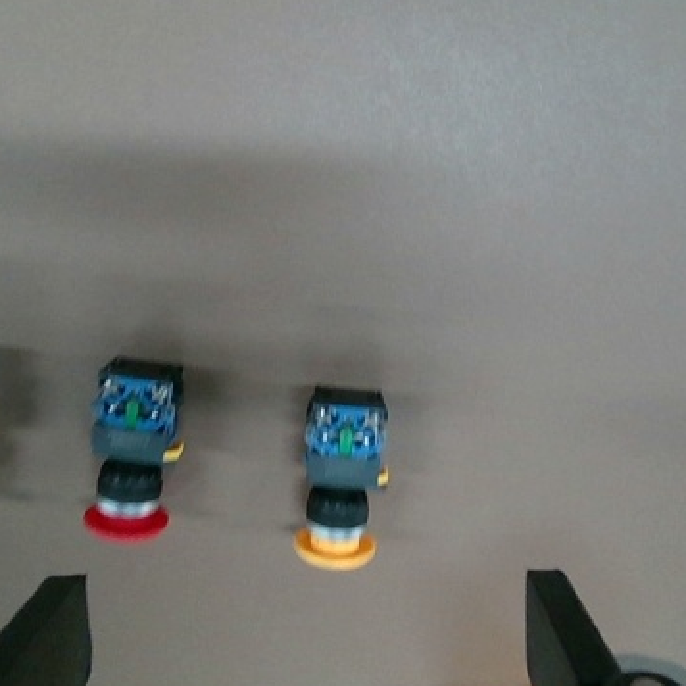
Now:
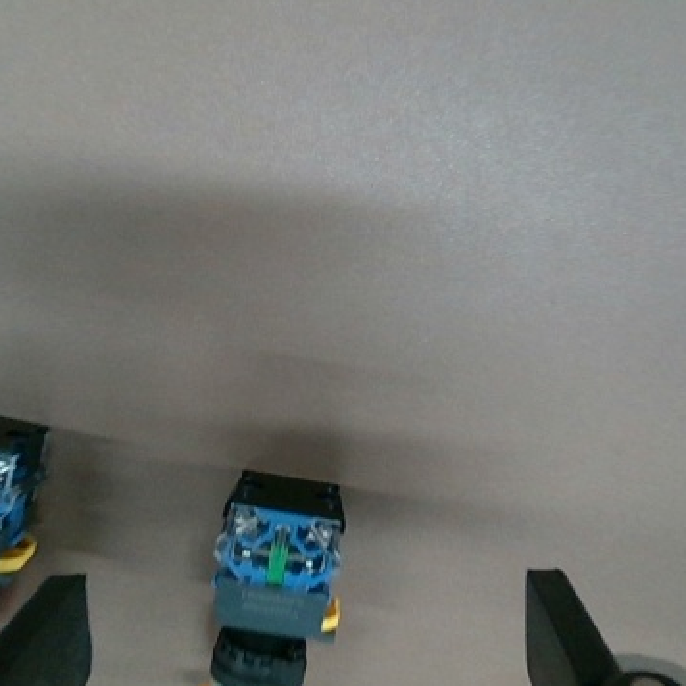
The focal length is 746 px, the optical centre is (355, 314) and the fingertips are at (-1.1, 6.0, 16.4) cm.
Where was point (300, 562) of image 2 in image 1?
[360, 440]
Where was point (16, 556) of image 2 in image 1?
[174, 451]
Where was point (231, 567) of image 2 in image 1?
[316, 447]
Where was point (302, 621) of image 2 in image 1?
[364, 479]
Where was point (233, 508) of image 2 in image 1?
[314, 406]
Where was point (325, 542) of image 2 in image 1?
[376, 426]
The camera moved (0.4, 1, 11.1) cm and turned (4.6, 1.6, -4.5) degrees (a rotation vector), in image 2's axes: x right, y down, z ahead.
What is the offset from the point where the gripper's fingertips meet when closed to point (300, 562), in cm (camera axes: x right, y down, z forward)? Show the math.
In image 1: (360, 440)
Lens distortion: small
With the camera's turn undone = (360, 440) rotated by (-4.6, -1.6, 4.5) degrees = (327, 502)
Parallax in y = 502 - 562 = -60 px
Pixels from centre = 502 - 314 = 188 px
Depth = (focal length * move down - pixels from centre * move ahead) / parallax = (746 * 1 - 188 * 11.1) / (-60) = (746 - 2086.8) / (-60) = -1340.8 / (-60) = 22.3 cm
Right of the camera = (x - centre x) * depth / focal length = (300 - 355) * 22.3 / 746 = -1.6 cm
Down from the camera = (y - centre y) * depth / focal length = (562 - 314) * 22.3 / 746 = 7.4 cm
From the fingertips = (right, down, depth) - fingertips = (-1.6, 7.4, 22.3) - (-1.1, 6.0, 16.4) = (-0.5, 1.4, 5.9) cm
Between the fingers? no
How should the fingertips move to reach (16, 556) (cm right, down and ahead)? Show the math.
In image 1: (174, 451)
Lens distortion: small
With the camera's turn undone = (174, 451) rotated by (-4.6, -1.6, 4.5) degrees = (136, 499)
Parallax in x = 136 - 16 = 120 px
Pixels from centre = 136 - 355 = -219 px
Depth = (focal length * move right - pixels from centre * move ahead) / parallax = (746 * 0.4 - (-219) * 11.1) / 120 = (298.4 - (-2430.9)) / 120 = 2729.3 / 120 = 22.7 cm
Right of the camera ≈ -10.5 cm
Down from the camera ≈ 7.5 cm
From the fingertips = (right, down, depth) - fingertips = (-10.5, 7.5, 22.7) - (-1.1, 6.0, 16.4) = (-9.4, 1.5, 6.3) cm
Between the fingers? no
